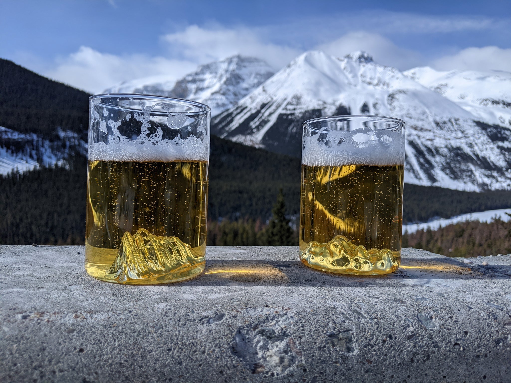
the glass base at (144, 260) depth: 33.0 cm
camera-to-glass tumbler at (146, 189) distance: 33.1 cm
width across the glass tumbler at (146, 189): 8.2 cm
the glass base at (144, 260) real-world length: 8.1 cm
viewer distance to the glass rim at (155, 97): 33.5 cm
